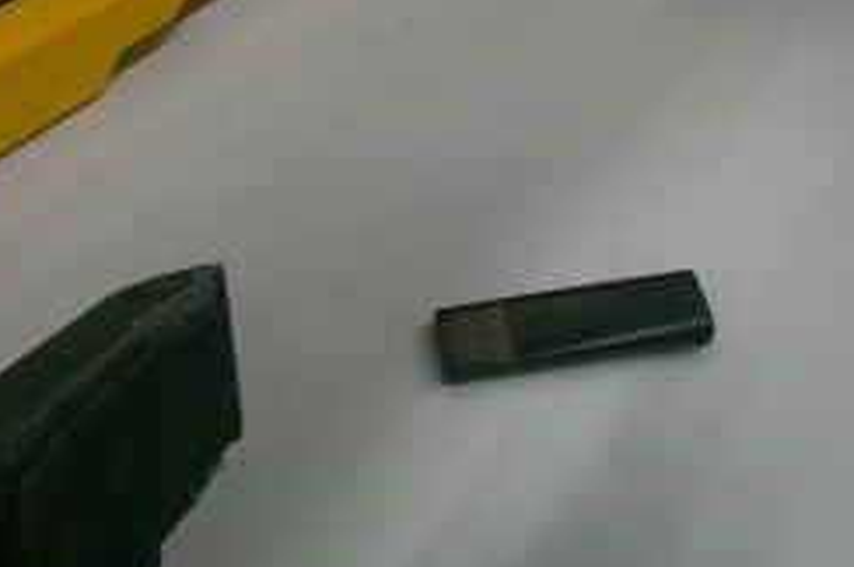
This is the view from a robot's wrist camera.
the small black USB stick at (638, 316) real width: 1.7 cm
